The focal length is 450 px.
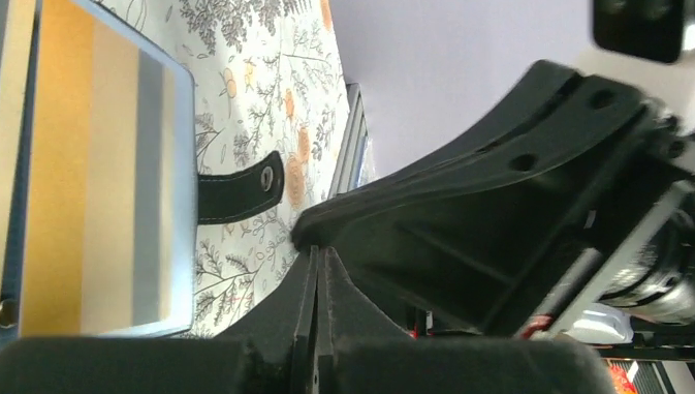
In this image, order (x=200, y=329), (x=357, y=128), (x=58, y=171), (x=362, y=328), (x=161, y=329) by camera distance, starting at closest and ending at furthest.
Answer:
(x=362, y=328), (x=58, y=171), (x=161, y=329), (x=200, y=329), (x=357, y=128)

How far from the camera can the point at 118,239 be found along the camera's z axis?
0.121m

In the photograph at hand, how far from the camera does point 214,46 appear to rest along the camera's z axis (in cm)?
20.8

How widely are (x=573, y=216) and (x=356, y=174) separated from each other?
1.254ft

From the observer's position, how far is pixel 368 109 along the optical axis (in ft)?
1.989

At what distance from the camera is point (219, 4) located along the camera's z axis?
21.6 centimetres

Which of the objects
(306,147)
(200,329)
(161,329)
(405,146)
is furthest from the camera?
(405,146)

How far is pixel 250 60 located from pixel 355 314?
0.200m

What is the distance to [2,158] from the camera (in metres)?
0.090

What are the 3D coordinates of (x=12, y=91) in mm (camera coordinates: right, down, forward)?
(-74, -23, 93)

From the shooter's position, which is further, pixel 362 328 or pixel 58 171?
pixel 58 171

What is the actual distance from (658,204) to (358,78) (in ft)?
1.524

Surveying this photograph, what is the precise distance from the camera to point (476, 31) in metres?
0.522

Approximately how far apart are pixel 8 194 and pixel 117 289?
0.040 meters

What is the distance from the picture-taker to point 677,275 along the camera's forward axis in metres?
0.191

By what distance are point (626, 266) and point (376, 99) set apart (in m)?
0.466

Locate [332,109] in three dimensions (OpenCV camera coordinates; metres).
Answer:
(-0.016, -0.087, 0.443)

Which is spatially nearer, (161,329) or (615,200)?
(161,329)

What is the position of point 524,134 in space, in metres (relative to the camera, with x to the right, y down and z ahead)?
(0.062, -0.022, 0.161)

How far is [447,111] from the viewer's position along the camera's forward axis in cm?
59.5

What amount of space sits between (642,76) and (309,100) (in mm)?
241

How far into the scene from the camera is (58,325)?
100mm
